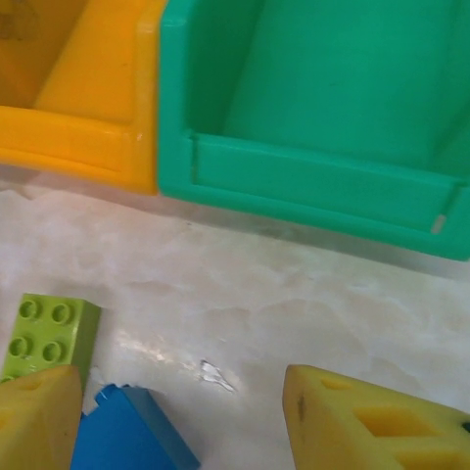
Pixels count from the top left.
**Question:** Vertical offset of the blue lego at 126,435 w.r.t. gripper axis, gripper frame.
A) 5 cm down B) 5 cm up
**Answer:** A) 5 cm down

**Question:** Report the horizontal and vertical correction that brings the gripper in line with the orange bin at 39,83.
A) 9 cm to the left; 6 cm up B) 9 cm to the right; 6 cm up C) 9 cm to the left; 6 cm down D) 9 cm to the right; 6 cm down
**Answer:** A) 9 cm to the left; 6 cm up

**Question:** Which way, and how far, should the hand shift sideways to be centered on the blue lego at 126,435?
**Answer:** 2 cm to the left

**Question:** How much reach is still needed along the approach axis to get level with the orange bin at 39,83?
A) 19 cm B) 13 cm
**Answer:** A) 19 cm

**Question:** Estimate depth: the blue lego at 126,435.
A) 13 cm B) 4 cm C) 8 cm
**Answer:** A) 13 cm

